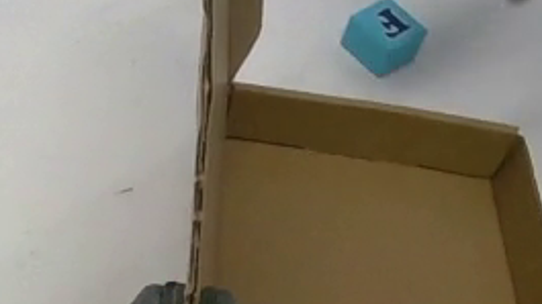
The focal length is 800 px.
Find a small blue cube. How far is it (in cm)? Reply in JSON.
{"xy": [381, 35], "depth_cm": 38.6}
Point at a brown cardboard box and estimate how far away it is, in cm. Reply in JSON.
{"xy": [377, 239], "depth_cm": 34.3}
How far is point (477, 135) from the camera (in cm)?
35.0
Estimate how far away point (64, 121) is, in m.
0.355
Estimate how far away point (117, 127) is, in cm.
35.7
